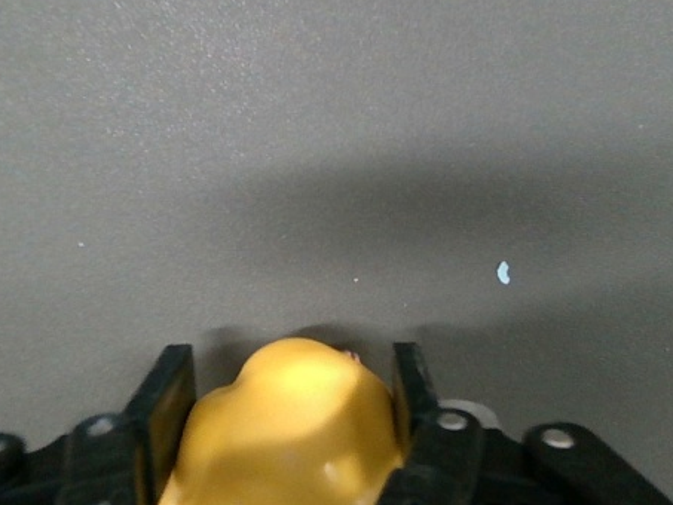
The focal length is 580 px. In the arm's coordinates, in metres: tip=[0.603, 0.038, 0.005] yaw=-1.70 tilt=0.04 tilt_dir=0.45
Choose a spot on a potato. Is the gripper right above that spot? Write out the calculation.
Potato: pixel (283, 432)
Spot straight below the gripper: (293, 397)
Offset right in the image ≈ 0.000 m
Offset up in the image ≈ 0.006 m (measured parallel to the ground, though from here the point appears below the landing spot)
Image right, in the arm's axes = (cos(yaw), sin(yaw)) = (cos(-1.70), sin(-1.70)) = (-0.129, -0.992)
Image up, in the arm's axes = (-sin(yaw), cos(yaw)) = (0.992, -0.129)
Move = offset right × image right + offset up × image up = 0.000 × (-0.129, -0.992) + 0.006 × (0.992, -0.129) = (0.006, -0.001) m
Goal = tip + move = (0.603, 0.038) + (0.006, -0.001) = (0.609, 0.037) m
Distance to move = √(0.006² + (-0.001)²) = 0.006 m
Lined up (within 0.02 m)? 0.006 < 0.02, so yes
